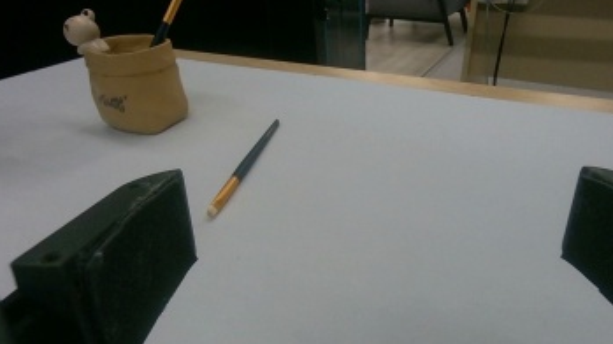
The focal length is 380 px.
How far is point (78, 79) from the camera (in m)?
0.52
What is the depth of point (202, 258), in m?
0.23
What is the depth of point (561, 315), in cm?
18.3
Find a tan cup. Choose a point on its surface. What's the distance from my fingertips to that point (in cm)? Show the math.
Where the fingertips would meet: at (381, 215), depth ≈ 11.2 cm
Tan cup: at (141, 100), depth ≈ 34.7 cm
Ahead = object depth − fingertip depth = 34.7 − 11.2 = 23.5 cm
Right of the fingertips ≈ -20.0 cm
Down from the fingertips ≈ -9.1 cm
Distance = √(ahead² + right² + down²) = √(23.5² + (-20.0)² + (-9.1)²) = 32.2 cm
